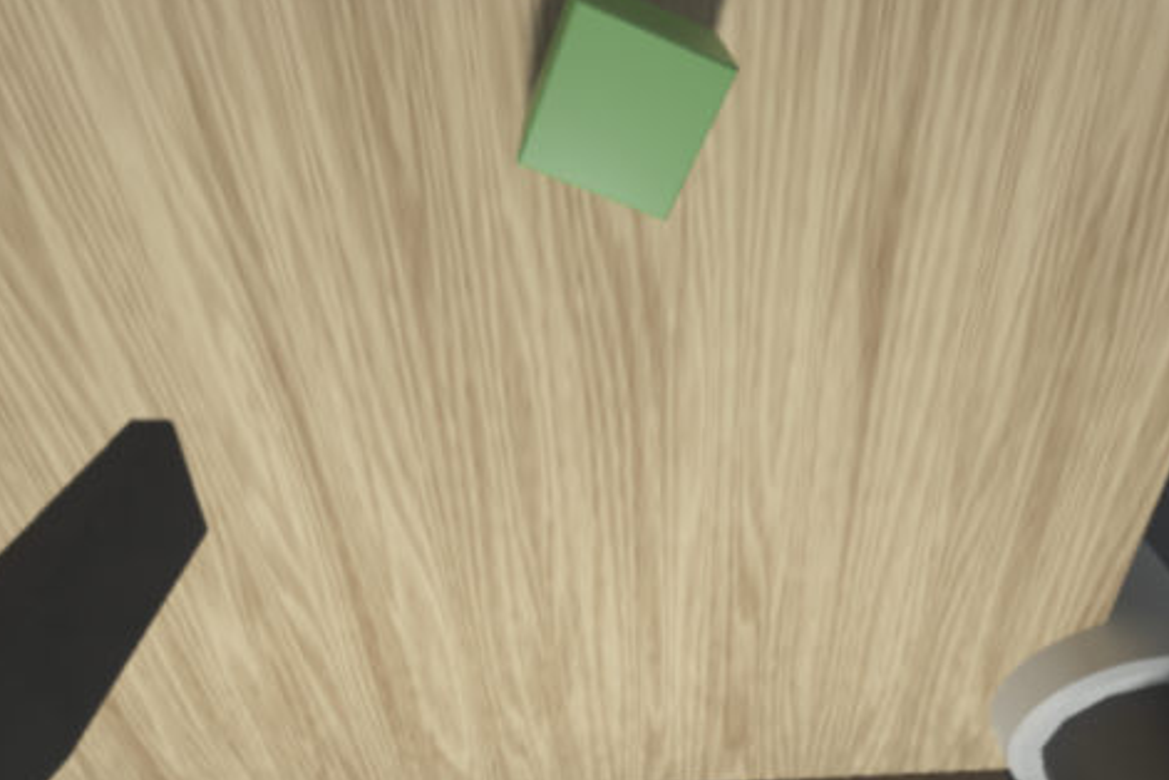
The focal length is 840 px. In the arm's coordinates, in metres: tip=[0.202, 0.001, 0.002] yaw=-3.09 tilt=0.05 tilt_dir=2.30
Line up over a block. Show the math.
Block: pixel (624, 98)
Going straight down, the gripper lands at: (644, 162)
Gap right in the picture ~ -0.004 m
Gap up in the picture ~ 0.012 m
Picture right, in the arm's axes = (cos(yaw), sin(yaw)) = (cos(-3.09), sin(-3.09)) = (-0.999, -0.052)
Picture up, in the arm's axes = (-sin(yaw), cos(yaw)) = (0.052, -0.999)
Move = gap right * picture right + gap up * picture up = -0.004 * (-0.999, -0.052) + 0.012 * (0.052, -0.999) = (0.005, -0.012) m
Goal = tip + move = (0.202, 0.001) + (0.005, -0.012) = (0.207, -0.011) m
Length of the move = sqrt(0.005**2 + (-0.012)**2) = 0.013 m
Lined up to begin with (within 0.02 m)? 0.013 < 0.02, so yes
